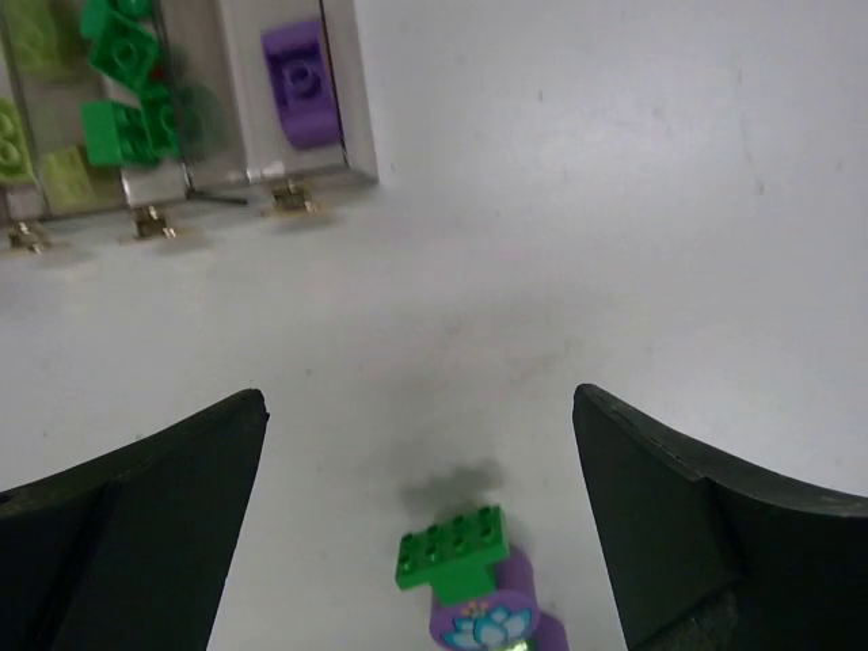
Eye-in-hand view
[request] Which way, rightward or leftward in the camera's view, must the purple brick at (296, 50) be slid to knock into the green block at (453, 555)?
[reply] rightward
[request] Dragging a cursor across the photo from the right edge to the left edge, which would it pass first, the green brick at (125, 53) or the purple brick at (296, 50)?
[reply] the purple brick
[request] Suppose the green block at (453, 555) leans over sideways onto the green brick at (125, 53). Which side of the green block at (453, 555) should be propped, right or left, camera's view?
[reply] left
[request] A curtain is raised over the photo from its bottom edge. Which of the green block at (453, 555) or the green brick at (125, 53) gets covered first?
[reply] the green block
